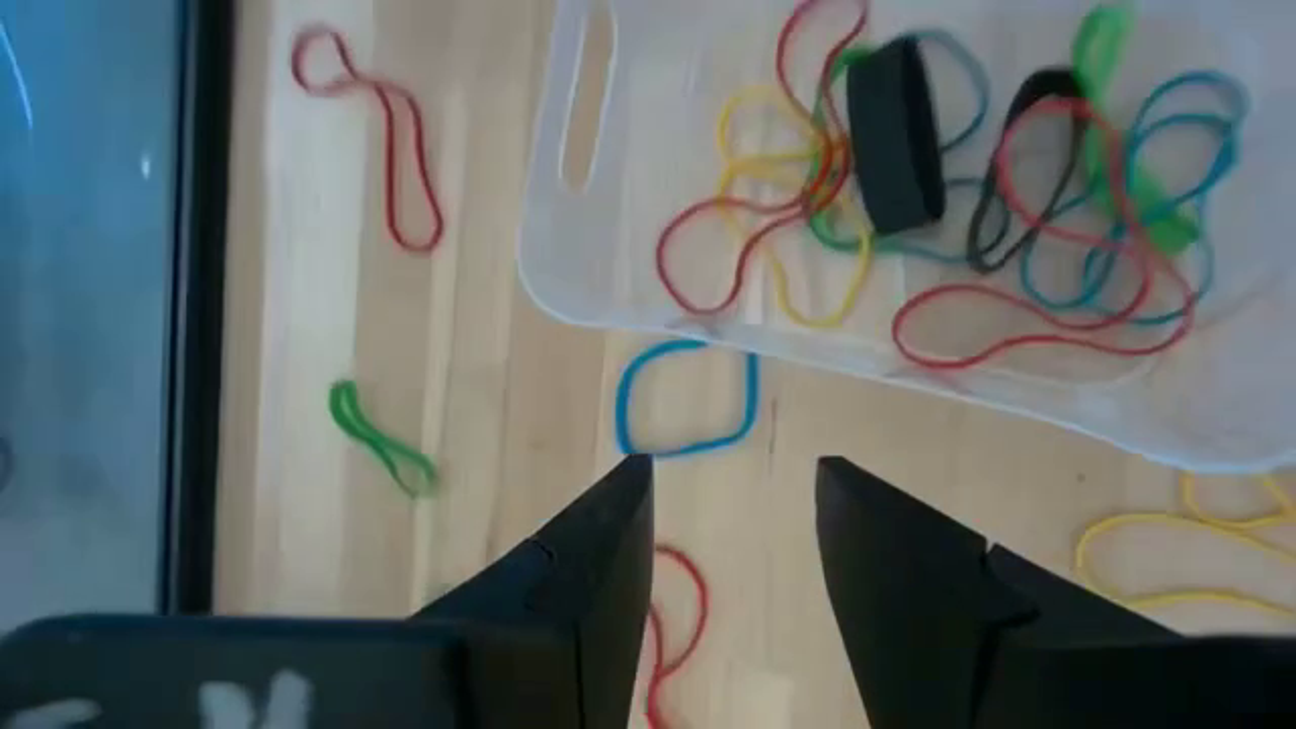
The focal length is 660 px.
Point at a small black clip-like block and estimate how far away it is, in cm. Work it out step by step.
Position in the image: (887, 90)
Endpoints: (881, 48), (907, 226)
Span in pixels = sqrt((907 - 881)^2 + (226 - 48)^2) = 180 px
Physical span: about 5.6 cm
Distance = focal length * physical span / span in pixels = 660 * 5.6 / 180 = 20.5 cm
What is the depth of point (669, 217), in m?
0.26
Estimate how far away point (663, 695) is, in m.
0.27
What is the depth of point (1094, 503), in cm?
21.0
